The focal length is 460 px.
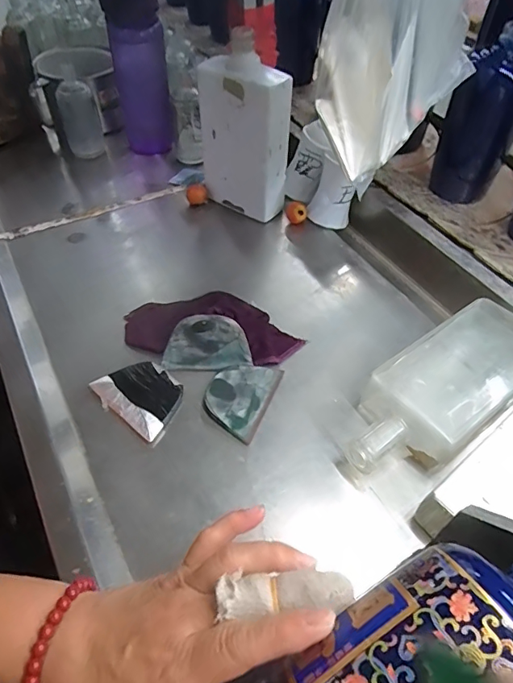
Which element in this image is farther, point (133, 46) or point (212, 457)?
point (133, 46)

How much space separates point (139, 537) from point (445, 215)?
0.51 metres

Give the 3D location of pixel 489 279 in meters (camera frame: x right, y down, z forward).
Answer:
(0.248, -0.067, 0.494)

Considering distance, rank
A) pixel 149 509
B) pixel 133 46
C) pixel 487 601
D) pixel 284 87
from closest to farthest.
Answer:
pixel 487 601 → pixel 149 509 → pixel 284 87 → pixel 133 46

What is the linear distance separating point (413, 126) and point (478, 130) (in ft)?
0.42

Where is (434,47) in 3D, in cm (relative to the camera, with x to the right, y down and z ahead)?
(15.8, -26.2, 41.2)

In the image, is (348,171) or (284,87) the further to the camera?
(284,87)

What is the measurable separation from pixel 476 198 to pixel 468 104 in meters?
0.12

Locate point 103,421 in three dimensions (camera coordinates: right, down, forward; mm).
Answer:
(-138, 73, 419)

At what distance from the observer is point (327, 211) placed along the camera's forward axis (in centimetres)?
60.2

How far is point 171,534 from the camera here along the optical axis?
1.166 feet

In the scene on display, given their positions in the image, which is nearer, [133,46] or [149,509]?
[149,509]

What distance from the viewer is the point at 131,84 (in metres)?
0.70

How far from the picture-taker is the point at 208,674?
21.5 cm

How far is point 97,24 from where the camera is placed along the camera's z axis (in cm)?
90.4

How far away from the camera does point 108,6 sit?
609mm

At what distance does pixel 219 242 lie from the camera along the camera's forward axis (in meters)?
0.61

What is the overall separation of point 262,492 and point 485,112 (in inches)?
19.41

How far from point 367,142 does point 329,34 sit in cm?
8.7

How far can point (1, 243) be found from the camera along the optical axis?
0.57 m

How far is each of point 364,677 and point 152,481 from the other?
0.23 m

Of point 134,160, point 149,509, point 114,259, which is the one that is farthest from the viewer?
point 134,160

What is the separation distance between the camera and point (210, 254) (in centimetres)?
59.6
